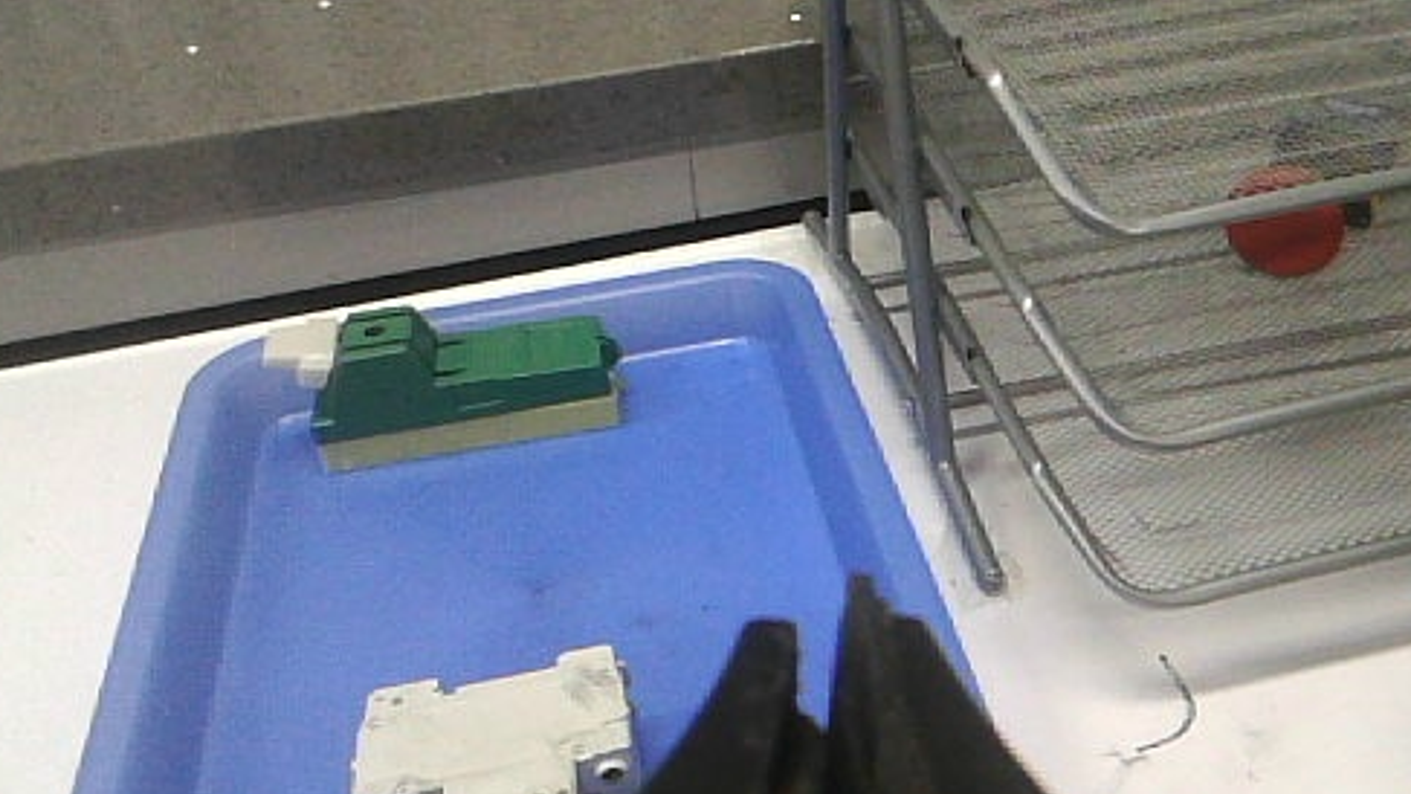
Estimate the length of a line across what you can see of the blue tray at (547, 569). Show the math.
Real size ≈ 27.0 cm
Edges: (82, 763), (871, 435)
Size in pixels = √((871 - 82)² + (763 - 435)²) = 854 px
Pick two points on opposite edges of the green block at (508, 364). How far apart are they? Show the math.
Real size ≈ 11.6 cm
Edges: (319, 396), (616, 347)
Size in pixels = √((616 - 319)² + (396 - 347)²) = 301 px
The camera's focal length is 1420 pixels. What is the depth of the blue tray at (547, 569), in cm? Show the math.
Distance = focal length × real size / size in pixels = 1420 × 27.0 / 854 = 44.9 cm
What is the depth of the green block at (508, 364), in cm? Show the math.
Distance = focal length × real size / size in pixels = 1420 × 11.6 / 301 = 54.7 cm
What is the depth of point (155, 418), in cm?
61.6
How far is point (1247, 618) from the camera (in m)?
0.475
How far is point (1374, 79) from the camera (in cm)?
44.5
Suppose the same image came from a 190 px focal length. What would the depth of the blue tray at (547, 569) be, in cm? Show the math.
Distance = focal length × real size / size in pixels = 190 × 27.0 / 854 = 6.0 cm
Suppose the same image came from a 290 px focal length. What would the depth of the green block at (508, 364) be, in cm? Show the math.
Distance = focal length × real size / size in pixels = 290 × 11.6 / 301 = 11.2 cm
